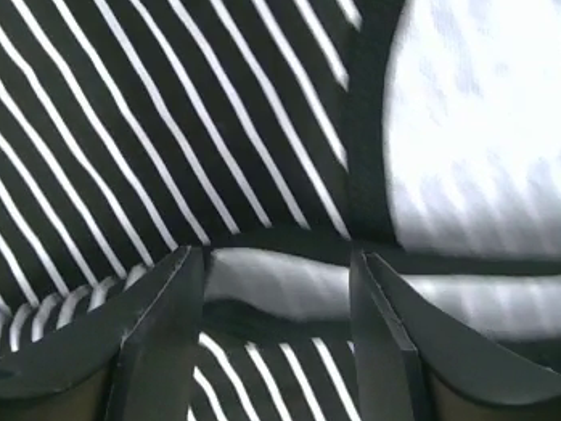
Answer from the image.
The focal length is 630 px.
1. Distance of the spot at (500, 28) from the lens in millimeters? Return JSON.
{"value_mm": 156}
2. I want to know how far the spot at (306, 227) is from the camera. (in millimeters) Return JSON.
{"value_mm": 183}
3. How far off is the spot at (102, 408) from whoever took this picture in millimeters? Return JSON.
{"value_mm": 69}
4. Which is further off, the spot at (159, 320) or the spot at (518, 277)? Return JSON.
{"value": "spot at (518, 277)"}
5. The spot at (518, 277) from the spot at (444, 243), distance in millimeters? Return JSON.
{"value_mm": 23}
6. Determine whether the spot at (243, 196) is positioned at a distance of less than 110mm from the camera. Return JSON.
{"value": false}
7. How far into the scene is the spot at (444, 243), counting from the camera in millimeters? Return JSON.
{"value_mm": 183}
